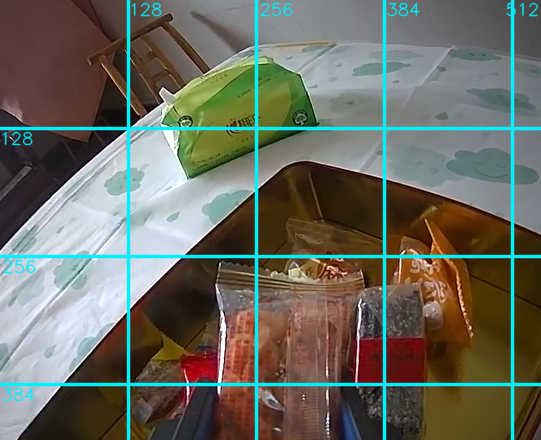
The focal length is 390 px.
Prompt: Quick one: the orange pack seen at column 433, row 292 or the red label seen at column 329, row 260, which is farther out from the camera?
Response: the red label

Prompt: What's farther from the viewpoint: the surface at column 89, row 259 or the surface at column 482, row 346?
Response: the surface at column 89, row 259

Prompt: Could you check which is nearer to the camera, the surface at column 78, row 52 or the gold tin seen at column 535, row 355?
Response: the gold tin seen at column 535, row 355

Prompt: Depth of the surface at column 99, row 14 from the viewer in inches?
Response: 73.8 inches

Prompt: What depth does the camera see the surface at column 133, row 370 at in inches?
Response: 7.5 inches

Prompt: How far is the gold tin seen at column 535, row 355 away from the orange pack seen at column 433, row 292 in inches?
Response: 2.6 inches

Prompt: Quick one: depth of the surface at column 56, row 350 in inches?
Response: 10.0 inches

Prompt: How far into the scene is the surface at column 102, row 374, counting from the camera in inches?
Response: 6.9 inches

